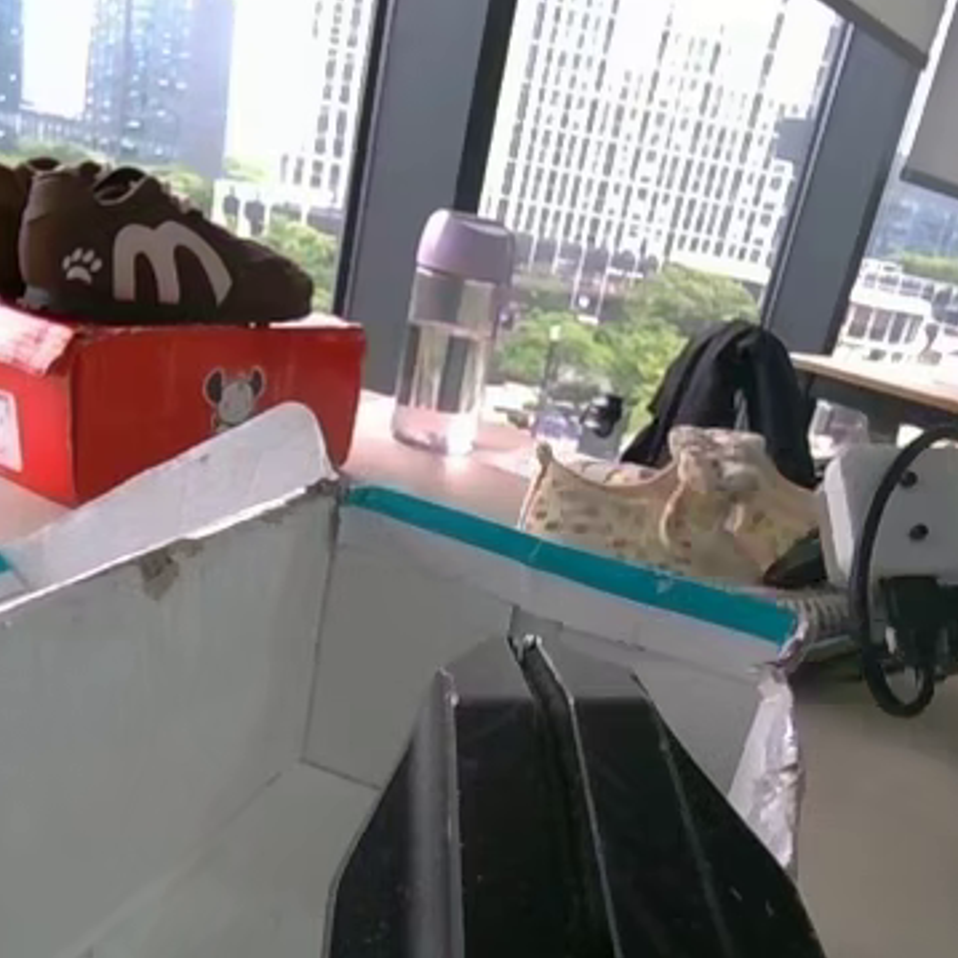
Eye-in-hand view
gripper opening for the shoe at (118,252): 6.7 cm
the lid at (462,244) distance from viewpoint: 70.6 cm
the shoe at (118,252) span: 12.4 cm
